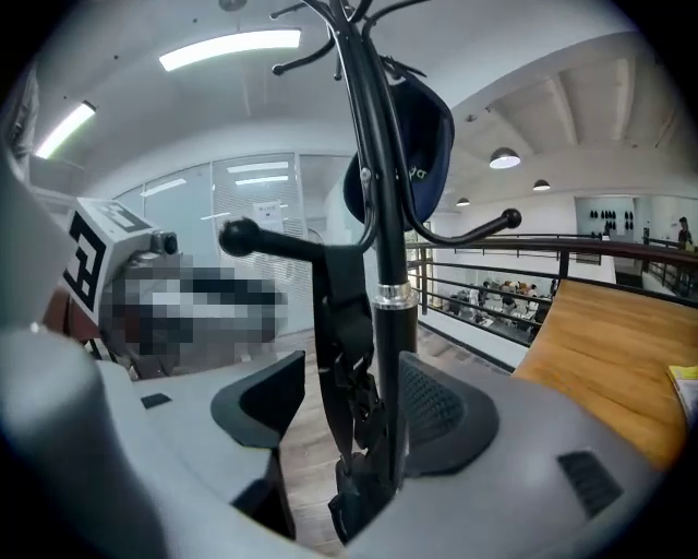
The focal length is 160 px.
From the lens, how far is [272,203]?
1807 millimetres

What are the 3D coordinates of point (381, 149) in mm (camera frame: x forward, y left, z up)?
(144, -32, 131)

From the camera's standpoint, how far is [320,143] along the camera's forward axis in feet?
6.137

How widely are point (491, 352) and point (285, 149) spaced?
317.7 centimetres

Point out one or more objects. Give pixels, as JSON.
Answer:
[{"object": "black strap", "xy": [338, 359]}]

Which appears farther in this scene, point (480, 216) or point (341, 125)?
point (480, 216)

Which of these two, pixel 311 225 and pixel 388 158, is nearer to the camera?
pixel 388 158

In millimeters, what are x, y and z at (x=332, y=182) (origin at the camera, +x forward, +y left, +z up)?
(2244, 267, 1384)

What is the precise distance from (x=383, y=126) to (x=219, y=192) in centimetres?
231.5

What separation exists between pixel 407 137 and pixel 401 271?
0.657ft

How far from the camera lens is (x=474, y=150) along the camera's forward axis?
2928 mm

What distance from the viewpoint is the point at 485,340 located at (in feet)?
4.109

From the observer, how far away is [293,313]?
2090 millimetres

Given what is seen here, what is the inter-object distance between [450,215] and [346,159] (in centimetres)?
516.1

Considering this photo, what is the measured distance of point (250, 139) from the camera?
5.099 feet

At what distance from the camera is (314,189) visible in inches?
86.48

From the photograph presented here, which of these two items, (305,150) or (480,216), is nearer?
(305,150)

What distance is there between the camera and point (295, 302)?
6.809 ft
